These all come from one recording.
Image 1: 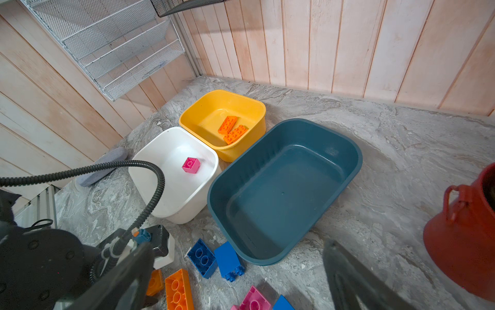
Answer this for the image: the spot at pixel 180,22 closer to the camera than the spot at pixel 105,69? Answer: no
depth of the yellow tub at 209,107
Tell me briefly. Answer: 22.1 in, roughly.
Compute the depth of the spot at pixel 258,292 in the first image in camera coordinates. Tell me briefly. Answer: Approximately 9.1 in.
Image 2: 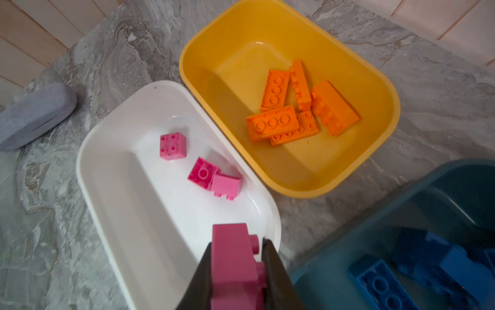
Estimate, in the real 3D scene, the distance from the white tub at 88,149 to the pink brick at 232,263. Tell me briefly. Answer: Straight line: 9.4 in.
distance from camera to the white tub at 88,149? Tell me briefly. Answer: Approximately 8.6 in.
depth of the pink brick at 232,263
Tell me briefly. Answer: It's roughly 3.0 in from the lens.
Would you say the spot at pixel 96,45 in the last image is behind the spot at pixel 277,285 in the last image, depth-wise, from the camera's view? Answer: yes
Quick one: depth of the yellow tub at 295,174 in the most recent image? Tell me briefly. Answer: 8.9 in from the camera.
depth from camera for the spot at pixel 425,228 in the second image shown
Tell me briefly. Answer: Close to 7.5 in.
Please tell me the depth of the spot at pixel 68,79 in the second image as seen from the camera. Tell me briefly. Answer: About 13.6 in from the camera.
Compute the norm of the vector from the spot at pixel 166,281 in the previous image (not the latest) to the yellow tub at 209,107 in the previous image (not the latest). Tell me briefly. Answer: It comes to 17.1 in.
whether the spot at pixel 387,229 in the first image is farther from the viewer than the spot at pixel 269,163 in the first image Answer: no
